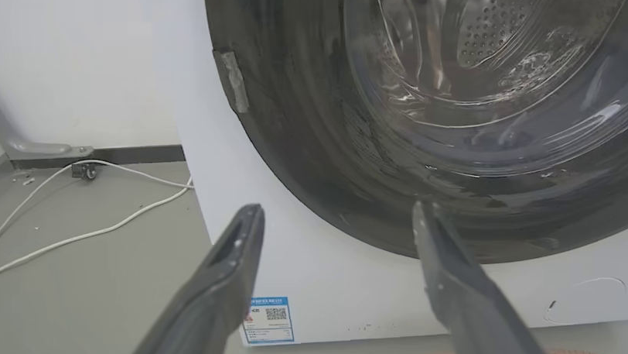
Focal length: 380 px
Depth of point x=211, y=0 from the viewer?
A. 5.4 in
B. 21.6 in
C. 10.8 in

C

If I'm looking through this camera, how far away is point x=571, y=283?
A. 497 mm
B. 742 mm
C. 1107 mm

A

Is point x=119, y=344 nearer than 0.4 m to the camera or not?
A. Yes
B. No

B

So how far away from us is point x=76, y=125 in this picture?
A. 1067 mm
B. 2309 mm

A

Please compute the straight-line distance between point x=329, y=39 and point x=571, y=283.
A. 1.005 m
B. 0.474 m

B

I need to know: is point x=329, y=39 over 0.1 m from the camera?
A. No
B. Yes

B

